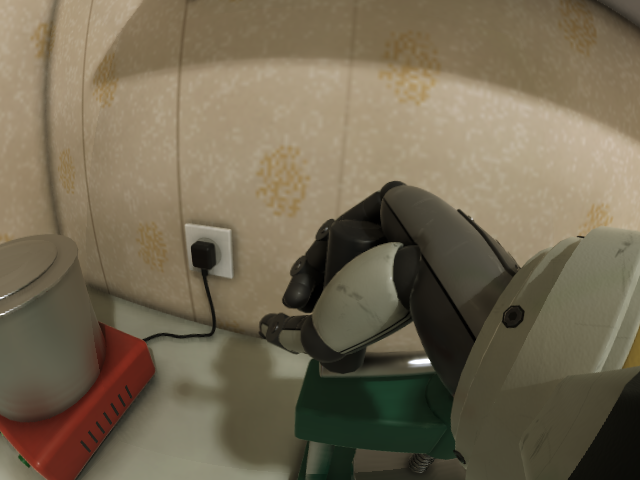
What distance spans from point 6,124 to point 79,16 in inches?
10.33

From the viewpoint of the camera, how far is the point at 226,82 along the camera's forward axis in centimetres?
35.6

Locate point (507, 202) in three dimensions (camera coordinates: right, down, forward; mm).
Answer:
(257, -51, 350)

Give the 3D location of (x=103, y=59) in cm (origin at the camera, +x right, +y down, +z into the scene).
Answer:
(-38.7, -32.3, 36.3)

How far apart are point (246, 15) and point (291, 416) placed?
55.3 cm

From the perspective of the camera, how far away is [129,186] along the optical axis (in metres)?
0.445

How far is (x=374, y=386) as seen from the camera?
178 millimetres

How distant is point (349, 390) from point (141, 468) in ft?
1.001

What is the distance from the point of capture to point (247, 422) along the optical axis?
0.341m

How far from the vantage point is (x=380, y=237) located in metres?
0.109

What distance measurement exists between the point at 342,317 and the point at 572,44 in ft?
1.584

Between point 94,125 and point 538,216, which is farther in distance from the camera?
point 94,125

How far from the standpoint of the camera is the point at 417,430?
0.149 m

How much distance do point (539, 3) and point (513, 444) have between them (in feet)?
1.607

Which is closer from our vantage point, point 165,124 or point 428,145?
point 428,145

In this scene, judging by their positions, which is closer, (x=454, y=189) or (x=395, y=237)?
(x=395, y=237)

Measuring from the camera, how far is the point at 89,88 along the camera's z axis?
0.387m

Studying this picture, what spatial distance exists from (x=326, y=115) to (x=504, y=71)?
245 millimetres

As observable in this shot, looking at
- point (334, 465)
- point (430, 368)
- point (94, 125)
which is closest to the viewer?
point (430, 368)

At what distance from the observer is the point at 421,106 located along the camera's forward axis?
329 millimetres

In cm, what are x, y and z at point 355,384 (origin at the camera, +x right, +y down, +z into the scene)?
(2.3, 9.5, 17.9)

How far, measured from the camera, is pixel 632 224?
0.307 meters

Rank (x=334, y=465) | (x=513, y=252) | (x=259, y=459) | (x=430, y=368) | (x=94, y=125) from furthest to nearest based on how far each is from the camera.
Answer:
(x=94, y=125) → (x=513, y=252) → (x=259, y=459) → (x=334, y=465) → (x=430, y=368)
